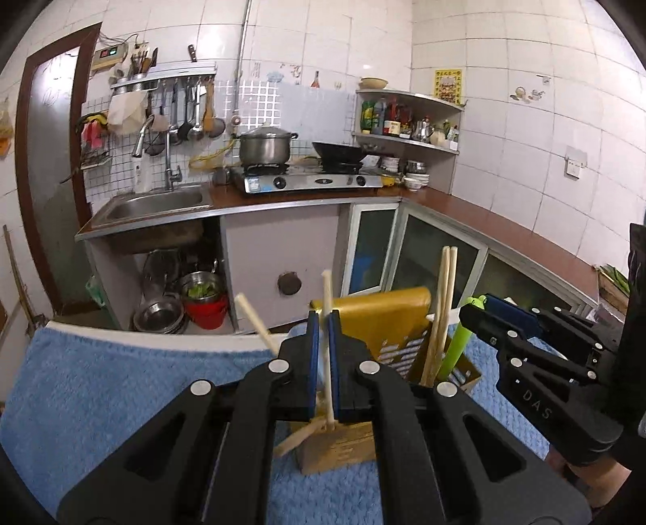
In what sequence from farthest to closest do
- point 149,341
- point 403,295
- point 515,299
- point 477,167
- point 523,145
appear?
point 477,167 > point 523,145 > point 515,299 > point 149,341 > point 403,295

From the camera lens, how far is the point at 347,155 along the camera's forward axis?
3.908 feet

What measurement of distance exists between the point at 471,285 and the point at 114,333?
119.4 cm

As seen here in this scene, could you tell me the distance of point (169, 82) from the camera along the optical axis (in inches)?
33.37

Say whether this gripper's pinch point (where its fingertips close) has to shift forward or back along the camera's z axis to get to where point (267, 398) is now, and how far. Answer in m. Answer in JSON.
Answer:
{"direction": "back", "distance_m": 0.068}

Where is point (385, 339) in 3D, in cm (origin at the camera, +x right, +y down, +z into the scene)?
(5.5, 7.1, 20.5)

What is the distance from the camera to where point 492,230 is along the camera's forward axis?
0.935 metres

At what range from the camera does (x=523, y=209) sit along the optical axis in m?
1.090

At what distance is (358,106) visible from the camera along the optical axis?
148.9 cm

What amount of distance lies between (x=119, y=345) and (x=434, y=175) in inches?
74.56

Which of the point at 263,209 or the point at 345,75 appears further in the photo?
the point at 345,75

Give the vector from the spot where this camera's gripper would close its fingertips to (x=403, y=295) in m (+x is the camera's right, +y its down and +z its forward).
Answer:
(0.068, -0.004, 0.068)

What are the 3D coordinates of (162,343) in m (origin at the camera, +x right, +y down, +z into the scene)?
(-0.241, 0.129, 0.304)

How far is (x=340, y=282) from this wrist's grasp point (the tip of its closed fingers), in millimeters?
1216

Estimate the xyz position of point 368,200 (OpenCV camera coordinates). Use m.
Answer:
(0.214, -0.268, 1.145)

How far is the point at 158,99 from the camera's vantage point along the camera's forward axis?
34.82 inches

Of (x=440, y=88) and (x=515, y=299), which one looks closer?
(x=515, y=299)

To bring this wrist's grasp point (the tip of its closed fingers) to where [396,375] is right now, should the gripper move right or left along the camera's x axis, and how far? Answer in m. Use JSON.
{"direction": "right", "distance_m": 0.025}

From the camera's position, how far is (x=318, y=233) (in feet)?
3.848

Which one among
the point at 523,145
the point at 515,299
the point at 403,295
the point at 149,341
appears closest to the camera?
the point at 403,295

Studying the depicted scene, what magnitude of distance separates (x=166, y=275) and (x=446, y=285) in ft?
4.286

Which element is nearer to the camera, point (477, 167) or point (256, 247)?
point (256, 247)

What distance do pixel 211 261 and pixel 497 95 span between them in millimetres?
2002

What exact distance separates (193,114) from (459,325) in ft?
4.488

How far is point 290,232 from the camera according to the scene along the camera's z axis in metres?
1.088

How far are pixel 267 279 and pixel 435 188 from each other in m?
1.320

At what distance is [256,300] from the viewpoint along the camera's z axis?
1.164 metres
